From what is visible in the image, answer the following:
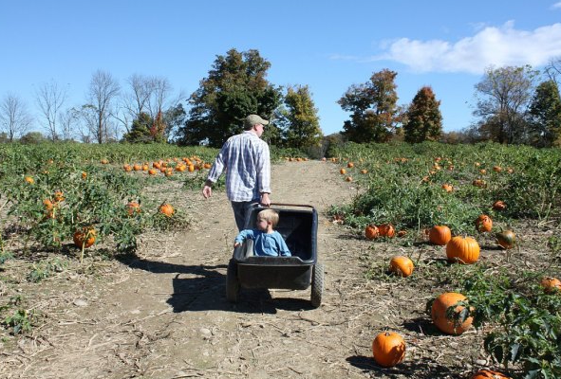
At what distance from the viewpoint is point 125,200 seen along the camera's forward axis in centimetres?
918

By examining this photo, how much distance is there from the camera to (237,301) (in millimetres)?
4608

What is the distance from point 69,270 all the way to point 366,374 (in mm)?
3564

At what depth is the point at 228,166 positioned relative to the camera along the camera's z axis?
16.9ft

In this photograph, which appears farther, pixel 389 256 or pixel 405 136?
pixel 405 136

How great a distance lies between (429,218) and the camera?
702 centimetres

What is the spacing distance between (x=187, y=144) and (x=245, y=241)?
4728cm

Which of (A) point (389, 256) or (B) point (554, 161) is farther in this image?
(B) point (554, 161)

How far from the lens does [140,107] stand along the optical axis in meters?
64.8

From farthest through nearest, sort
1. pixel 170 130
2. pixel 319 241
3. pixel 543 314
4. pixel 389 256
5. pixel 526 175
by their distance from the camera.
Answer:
pixel 170 130 > pixel 526 175 > pixel 319 241 > pixel 389 256 > pixel 543 314

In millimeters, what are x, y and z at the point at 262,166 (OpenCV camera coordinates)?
(-195, -252, 5034)

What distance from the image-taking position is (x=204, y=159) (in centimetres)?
2111

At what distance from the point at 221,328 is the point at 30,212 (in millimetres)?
2800

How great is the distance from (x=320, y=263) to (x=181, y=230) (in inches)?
154

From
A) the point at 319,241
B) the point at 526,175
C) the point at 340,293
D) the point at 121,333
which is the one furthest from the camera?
the point at 526,175

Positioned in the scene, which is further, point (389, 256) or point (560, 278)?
point (389, 256)

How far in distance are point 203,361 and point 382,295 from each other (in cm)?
206

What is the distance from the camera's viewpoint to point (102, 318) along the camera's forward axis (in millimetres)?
4306

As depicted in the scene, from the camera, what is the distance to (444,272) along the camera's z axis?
512 cm

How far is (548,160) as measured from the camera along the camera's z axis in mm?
8159

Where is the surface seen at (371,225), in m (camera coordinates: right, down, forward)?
(1.44, 0.56, 7.30)

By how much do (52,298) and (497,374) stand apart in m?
3.92

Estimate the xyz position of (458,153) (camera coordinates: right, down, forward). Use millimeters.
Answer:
(6946, -1430, 18066)
